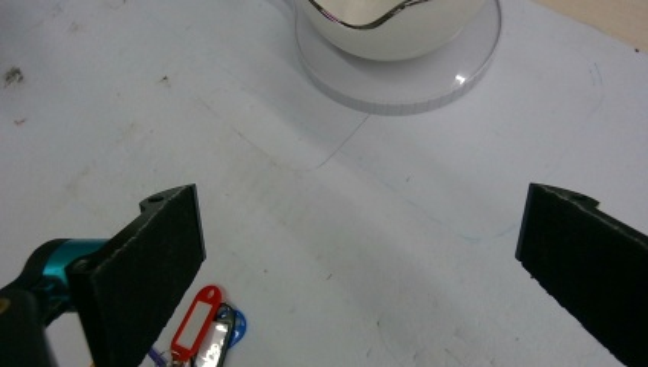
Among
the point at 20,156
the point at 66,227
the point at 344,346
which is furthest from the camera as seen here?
the point at 20,156

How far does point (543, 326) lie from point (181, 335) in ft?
0.740

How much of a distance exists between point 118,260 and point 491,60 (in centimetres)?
27.4

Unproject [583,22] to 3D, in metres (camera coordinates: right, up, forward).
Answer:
(0.209, 0.130, 0.266)

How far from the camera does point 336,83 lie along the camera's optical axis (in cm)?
25.6

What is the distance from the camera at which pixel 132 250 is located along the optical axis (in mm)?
66

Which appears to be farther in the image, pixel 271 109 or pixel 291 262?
pixel 271 109

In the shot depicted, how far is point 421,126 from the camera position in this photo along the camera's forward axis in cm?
25.1

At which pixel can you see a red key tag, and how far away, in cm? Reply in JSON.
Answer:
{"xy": [197, 320], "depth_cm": 21.5}

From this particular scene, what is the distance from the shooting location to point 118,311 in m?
0.061

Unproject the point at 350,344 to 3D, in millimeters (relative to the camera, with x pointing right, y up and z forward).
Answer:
(17, -102, 209)

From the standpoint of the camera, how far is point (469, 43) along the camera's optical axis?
253 mm

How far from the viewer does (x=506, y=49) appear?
263mm

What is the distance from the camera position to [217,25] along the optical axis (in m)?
0.306

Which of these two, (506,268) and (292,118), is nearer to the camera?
(506,268)

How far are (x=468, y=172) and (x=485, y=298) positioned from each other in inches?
3.36

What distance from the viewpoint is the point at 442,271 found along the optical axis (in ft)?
0.710

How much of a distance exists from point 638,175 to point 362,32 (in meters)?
0.207
